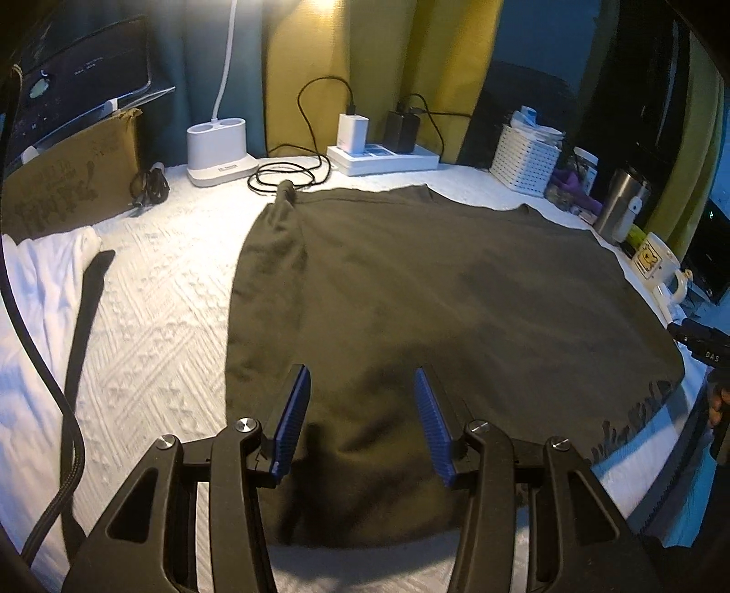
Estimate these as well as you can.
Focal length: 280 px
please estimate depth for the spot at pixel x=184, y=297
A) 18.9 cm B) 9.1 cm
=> A)
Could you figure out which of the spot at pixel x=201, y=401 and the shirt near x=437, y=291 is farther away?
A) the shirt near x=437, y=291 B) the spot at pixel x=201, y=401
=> A)
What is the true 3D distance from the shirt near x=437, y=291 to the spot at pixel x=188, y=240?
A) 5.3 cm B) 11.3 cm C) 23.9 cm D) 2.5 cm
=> C)
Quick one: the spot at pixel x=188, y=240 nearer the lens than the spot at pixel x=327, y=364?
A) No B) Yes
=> A)
